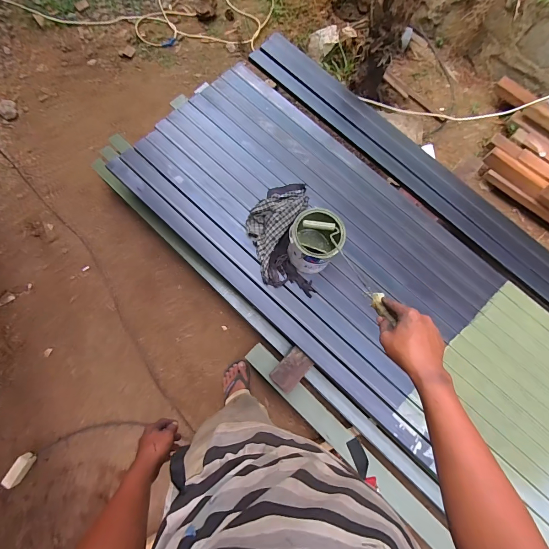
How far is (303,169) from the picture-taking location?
4.132 feet

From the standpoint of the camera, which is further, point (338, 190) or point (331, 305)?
point (338, 190)

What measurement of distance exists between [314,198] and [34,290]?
48.54 inches

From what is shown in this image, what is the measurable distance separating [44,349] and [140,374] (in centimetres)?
39.6

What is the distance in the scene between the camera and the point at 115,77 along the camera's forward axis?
65.78 inches

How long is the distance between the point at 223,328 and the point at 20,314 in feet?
2.764

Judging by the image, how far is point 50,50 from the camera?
172.7 cm

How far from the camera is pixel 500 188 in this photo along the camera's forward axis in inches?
61.53

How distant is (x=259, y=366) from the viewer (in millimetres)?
1150

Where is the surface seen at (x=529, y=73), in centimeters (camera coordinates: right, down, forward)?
(123.7, -97.5, 156.6)

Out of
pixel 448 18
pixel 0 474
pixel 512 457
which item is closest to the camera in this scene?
pixel 512 457

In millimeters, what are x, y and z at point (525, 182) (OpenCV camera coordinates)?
(1125, -411, 1446)

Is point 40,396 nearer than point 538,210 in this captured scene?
Yes

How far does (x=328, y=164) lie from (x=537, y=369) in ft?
3.512

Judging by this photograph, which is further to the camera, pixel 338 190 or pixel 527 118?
pixel 527 118

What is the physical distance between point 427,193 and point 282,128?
25.40 inches

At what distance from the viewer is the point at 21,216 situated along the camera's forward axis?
1.446 metres

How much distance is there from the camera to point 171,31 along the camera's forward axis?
5.871 feet

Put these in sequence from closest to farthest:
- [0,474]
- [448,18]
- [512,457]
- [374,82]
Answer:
[512,457] < [0,474] < [374,82] < [448,18]

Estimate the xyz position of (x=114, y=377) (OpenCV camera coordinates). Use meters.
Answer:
(-0.650, 0.416, 1.306)

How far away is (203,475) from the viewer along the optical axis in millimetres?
447

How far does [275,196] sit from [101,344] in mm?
928

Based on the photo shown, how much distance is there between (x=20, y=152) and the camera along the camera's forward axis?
155.8cm
